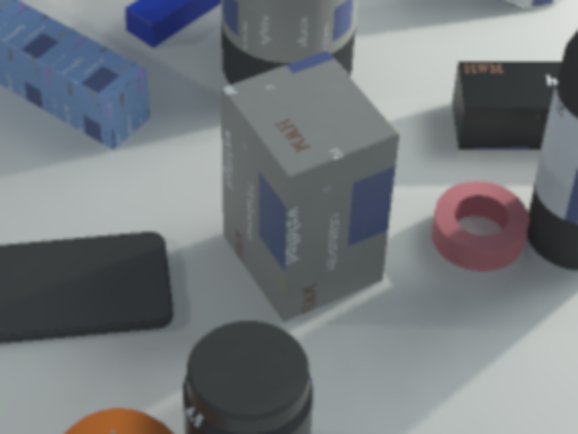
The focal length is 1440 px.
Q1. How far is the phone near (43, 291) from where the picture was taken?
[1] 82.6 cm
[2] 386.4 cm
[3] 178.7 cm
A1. [1]

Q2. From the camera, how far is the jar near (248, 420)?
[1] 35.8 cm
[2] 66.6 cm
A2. [2]

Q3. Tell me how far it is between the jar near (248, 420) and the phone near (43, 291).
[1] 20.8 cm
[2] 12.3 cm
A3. [1]

